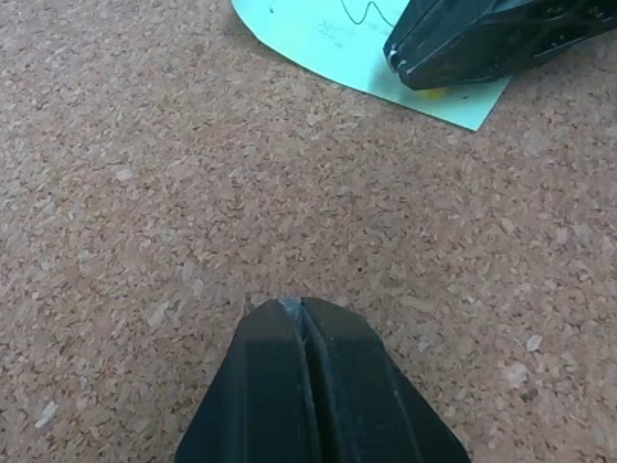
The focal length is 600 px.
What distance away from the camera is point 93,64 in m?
0.149

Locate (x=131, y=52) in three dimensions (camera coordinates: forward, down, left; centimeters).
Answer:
(15.1, -4.6, 4.5)

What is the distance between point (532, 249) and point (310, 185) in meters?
0.044

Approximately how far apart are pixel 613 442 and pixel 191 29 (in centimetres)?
13.0

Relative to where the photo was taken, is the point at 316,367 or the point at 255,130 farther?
the point at 255,130

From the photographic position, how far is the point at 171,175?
4.98 inches

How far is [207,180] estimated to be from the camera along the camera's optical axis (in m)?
0.125

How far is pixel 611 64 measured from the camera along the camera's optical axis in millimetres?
145

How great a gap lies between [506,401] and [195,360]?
5.1cm

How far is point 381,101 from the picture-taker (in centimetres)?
13.9

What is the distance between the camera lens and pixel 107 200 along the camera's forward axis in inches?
4.82

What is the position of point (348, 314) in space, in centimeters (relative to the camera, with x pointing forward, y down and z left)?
(9.3, 1.3, -0.6)

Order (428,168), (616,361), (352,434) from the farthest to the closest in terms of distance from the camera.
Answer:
(428,168)
(616,361)
(352,434)

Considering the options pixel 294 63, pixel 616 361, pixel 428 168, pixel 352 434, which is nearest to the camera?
pixel 352 434

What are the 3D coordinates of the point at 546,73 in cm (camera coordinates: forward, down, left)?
(14.4, -3.6, -5.3)

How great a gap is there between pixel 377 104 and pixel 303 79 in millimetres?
19

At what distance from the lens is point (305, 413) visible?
0.069 meters

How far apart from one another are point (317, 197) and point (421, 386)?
0.142ft

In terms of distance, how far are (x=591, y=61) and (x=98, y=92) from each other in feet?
0.378

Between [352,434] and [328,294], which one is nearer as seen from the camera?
[352,434]

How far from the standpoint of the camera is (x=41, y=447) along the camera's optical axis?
0.092 m

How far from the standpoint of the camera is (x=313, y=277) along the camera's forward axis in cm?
11.1

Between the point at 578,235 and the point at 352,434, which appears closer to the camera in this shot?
the point at 352,434
